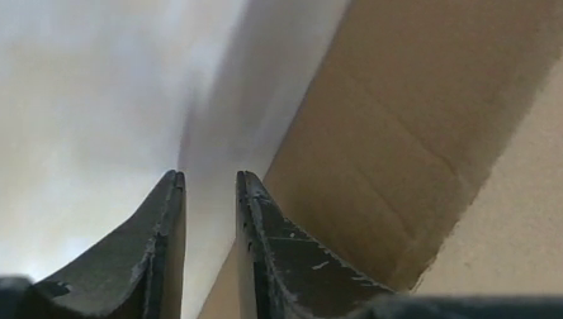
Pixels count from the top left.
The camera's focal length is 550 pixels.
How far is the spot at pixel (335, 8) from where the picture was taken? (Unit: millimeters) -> 146 mm
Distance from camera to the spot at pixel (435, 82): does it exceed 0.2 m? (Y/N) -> N
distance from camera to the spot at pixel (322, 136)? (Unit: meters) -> 0.143 m
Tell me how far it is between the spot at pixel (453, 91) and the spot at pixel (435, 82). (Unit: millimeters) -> 5 mm
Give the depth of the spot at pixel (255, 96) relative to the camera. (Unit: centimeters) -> 15.2 cm
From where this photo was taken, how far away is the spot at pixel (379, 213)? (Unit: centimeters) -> 11.8 cm
